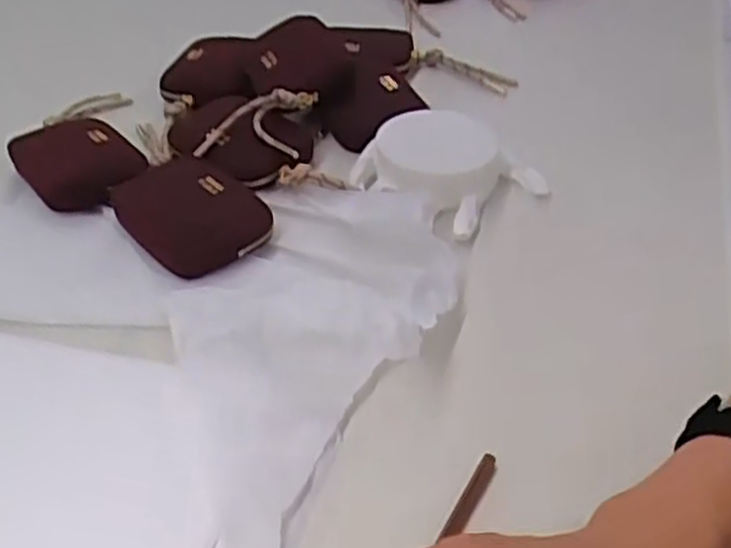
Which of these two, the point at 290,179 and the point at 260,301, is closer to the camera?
the point at 260,301

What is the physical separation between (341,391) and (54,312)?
202 millimetres

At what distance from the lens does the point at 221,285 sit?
0.505 meters

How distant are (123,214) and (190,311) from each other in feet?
0.408

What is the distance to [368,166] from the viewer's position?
0.595 m

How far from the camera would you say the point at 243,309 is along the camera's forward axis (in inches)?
18.88

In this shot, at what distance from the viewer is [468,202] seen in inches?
22.59

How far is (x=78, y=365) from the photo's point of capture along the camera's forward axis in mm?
464

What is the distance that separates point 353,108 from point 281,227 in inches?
6.92

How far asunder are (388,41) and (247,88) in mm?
191

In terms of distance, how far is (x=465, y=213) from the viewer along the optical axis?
0.558 metres

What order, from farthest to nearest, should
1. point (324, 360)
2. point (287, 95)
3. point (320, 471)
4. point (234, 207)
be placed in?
point (287, 95), point (234, 207), point (324, 360), point (320, 471)

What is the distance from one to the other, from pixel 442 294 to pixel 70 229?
0.922ft

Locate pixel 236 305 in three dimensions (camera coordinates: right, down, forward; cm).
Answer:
(-8.0, 1.9, 48.6)

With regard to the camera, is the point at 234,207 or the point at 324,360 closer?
the point at 324,360

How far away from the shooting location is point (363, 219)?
54.6 centimetres

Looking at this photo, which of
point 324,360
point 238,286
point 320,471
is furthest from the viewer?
point 238,286

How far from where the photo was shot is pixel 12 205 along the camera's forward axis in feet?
1.970

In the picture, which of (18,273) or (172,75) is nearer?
(18,273)

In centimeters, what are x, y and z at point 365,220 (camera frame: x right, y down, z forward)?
(0.0, -3.8, 54.5)

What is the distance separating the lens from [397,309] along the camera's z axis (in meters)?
0.467

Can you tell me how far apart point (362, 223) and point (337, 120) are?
0.170m

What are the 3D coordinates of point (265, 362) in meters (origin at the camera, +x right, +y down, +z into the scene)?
(-0.057, 0.050, 0.444)
